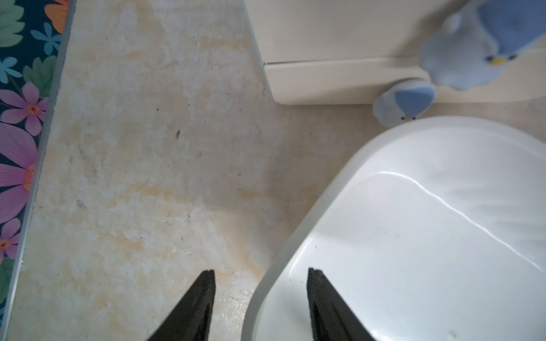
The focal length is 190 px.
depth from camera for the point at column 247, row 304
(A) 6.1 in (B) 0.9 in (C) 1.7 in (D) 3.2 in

(A)

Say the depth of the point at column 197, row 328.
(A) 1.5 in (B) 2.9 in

(B)

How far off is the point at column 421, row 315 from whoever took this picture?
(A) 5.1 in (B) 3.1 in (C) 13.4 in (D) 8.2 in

(A)

